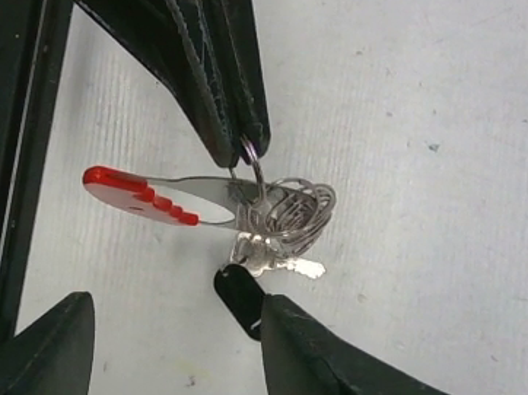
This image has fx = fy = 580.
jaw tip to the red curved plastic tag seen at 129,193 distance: 54 mm
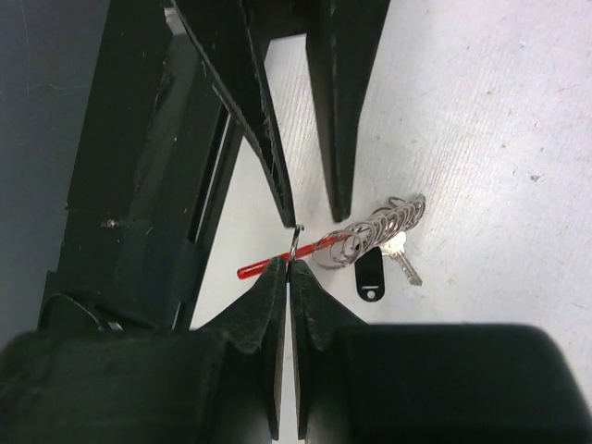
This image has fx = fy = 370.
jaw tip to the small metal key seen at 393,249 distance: 154 mm
